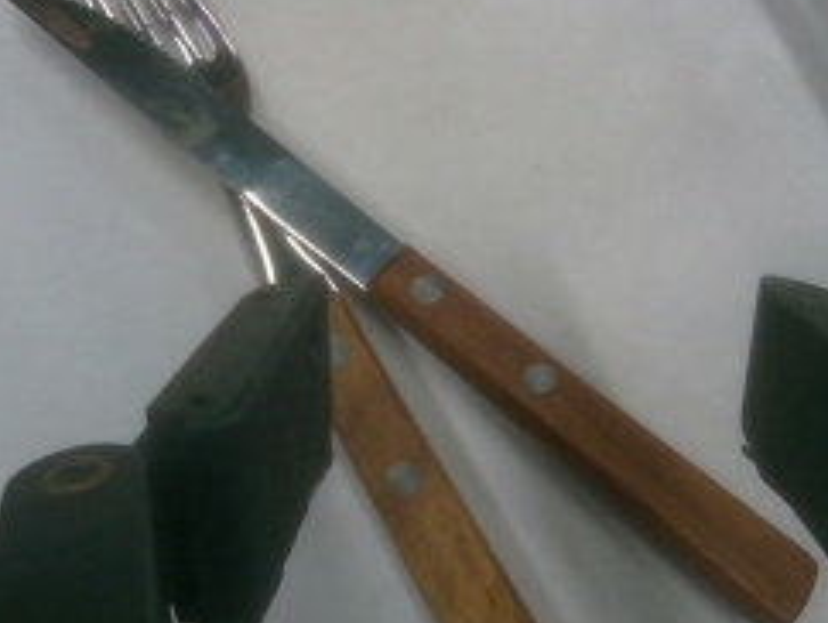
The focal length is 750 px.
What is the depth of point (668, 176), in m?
0.161
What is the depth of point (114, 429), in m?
0.151
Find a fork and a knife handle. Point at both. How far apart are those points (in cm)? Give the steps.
Fork: pixel (473, 604), depth ~ 13.1 cm
Knife handle: pixel (747, 556), depth ~ 13.2 cm
Difference in the image plane ~ 4.9 cm
Depth difference = 13.2 - 13.1 = 0.1 cm
Distance = sqrt(difference in the image plane**2 + depth difference**2) = sqrt(4.9**2 + 0.1**2) = 4.9 cm
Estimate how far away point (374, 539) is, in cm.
14.5
